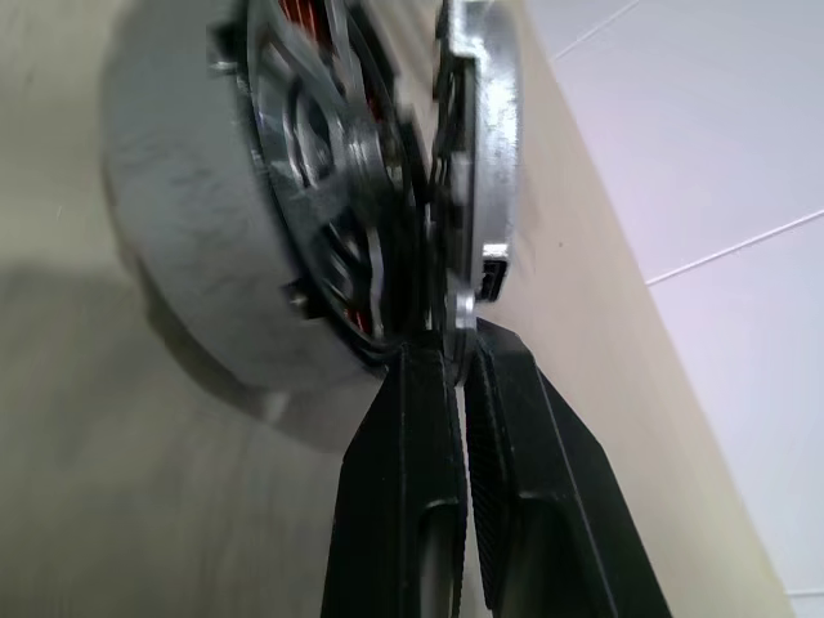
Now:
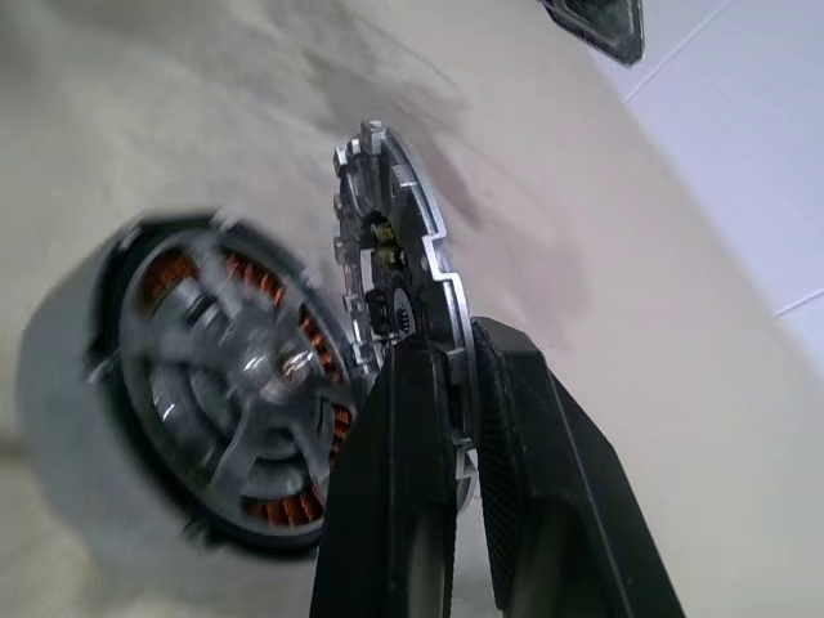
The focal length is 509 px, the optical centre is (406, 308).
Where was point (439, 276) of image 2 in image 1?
moved
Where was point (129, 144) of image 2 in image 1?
out of view
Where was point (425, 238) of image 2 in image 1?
moved
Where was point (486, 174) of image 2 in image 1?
hidden
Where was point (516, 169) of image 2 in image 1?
hidden
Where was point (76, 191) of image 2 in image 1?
out of view
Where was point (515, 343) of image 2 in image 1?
on the gripper
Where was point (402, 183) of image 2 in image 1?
moved
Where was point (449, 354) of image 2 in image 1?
on the gripper
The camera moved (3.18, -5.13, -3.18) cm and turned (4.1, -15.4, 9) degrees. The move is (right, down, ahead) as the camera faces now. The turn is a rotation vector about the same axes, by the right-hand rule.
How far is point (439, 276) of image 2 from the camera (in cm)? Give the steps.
Match in image 1: it moved, so can't triangulate
Depth ≈ 8.8 cm
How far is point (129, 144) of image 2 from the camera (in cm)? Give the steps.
Match in image 1: out of view, so can't triangulate
Depth ≈ 17.2 cm
